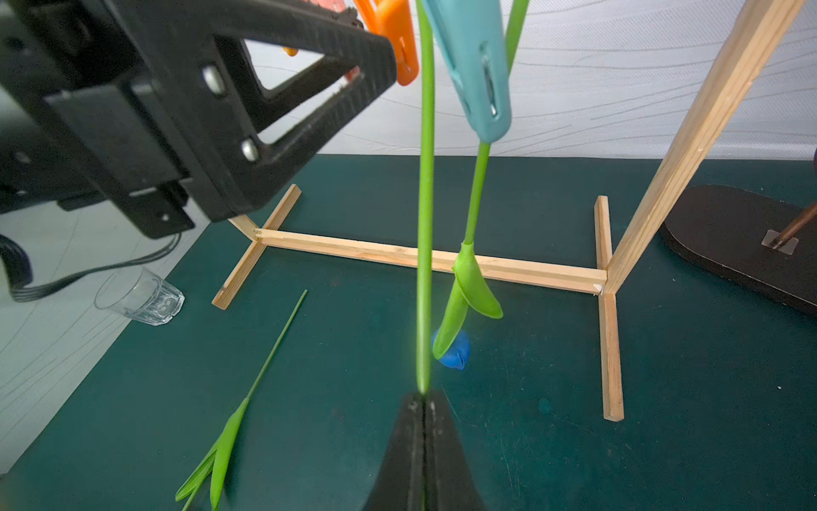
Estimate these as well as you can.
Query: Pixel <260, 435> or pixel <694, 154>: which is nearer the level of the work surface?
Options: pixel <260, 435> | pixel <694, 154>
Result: pixel <260, 435>
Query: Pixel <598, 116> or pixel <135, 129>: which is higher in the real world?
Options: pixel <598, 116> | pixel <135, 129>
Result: pixel <135, 129>
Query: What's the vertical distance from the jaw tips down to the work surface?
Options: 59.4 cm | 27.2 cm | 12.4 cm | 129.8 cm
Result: 27.2 cm
